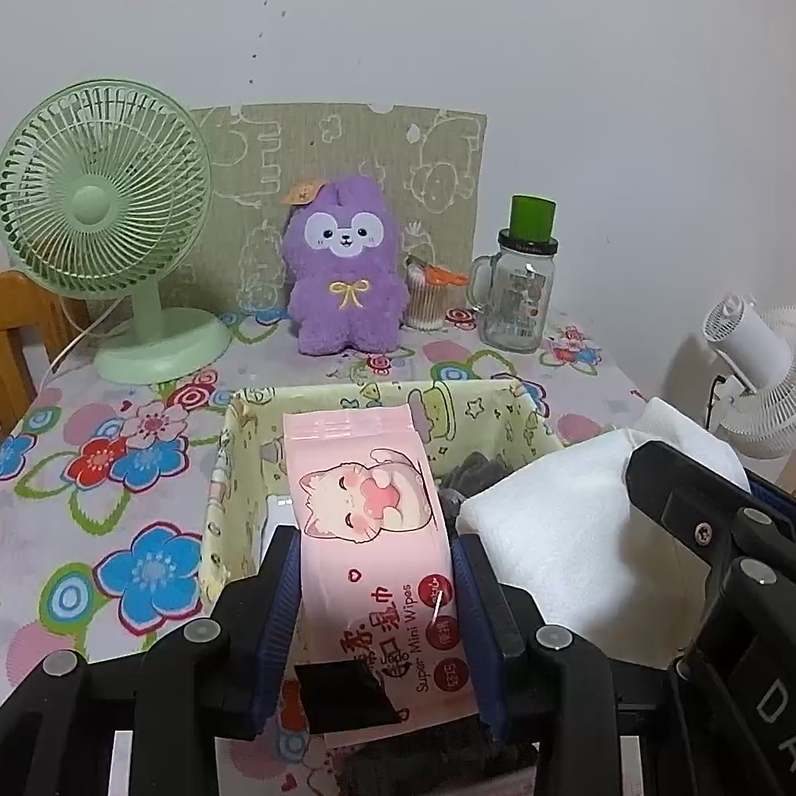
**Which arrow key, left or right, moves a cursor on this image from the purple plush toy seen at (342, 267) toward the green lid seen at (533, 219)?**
right

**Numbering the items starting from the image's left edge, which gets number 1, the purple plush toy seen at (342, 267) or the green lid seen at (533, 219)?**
the purple plush toy

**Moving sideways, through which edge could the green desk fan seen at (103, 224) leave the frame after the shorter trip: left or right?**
left

